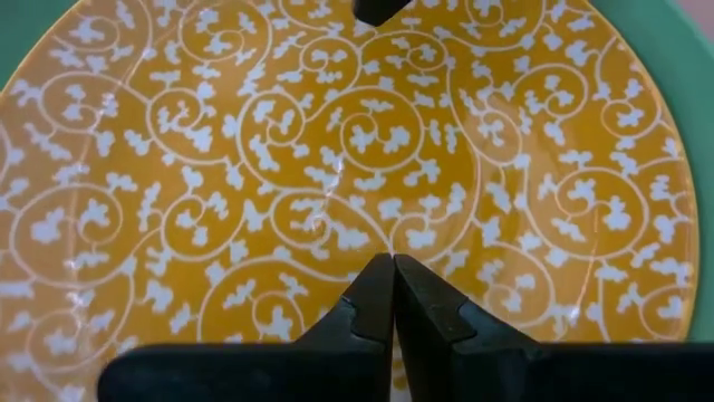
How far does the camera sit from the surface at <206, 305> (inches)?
4.0 in
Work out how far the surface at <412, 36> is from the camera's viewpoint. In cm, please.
13.1 cm
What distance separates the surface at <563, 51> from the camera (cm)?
12.7 cm
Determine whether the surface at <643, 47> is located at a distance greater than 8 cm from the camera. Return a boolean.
true
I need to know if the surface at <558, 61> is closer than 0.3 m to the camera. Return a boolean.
true
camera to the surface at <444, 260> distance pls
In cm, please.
10.8 cm
